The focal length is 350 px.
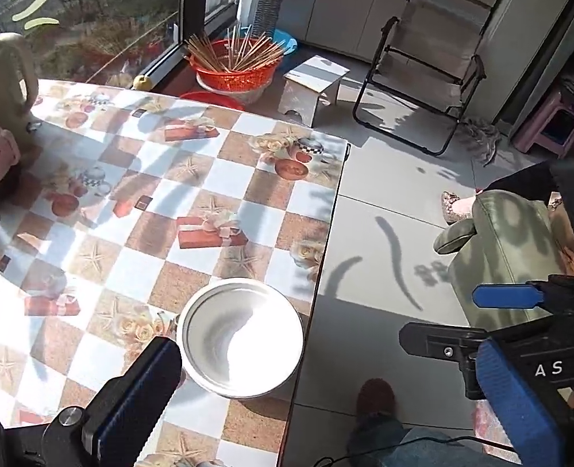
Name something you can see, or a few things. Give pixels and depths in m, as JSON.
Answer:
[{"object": "white bowl", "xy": [241, 339], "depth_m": 0.389}, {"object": "tabletop", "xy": [165, 215], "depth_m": 0.476}]

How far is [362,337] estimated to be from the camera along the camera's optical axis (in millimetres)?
979

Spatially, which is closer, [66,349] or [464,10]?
[66,349]

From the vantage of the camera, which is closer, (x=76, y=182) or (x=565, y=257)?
(x=76, y=182)

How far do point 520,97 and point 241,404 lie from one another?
1.932 metres

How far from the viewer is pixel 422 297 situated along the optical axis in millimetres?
1077

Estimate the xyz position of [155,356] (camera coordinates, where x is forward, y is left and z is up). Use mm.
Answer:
(100, 42, -38)

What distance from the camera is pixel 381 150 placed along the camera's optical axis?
56.63 inches

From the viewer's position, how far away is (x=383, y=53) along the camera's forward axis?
4.770ft

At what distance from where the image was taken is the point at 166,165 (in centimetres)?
52.3

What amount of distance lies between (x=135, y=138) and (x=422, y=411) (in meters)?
0.972

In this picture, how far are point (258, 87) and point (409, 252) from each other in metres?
0.883

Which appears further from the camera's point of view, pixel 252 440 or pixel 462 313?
pixel 462 313

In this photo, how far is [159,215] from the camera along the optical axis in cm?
47.4

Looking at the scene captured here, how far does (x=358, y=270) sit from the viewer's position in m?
1.105

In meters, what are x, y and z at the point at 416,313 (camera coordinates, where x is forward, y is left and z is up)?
(1.042, -0.404, -0.252)

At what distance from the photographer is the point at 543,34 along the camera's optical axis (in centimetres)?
114.7
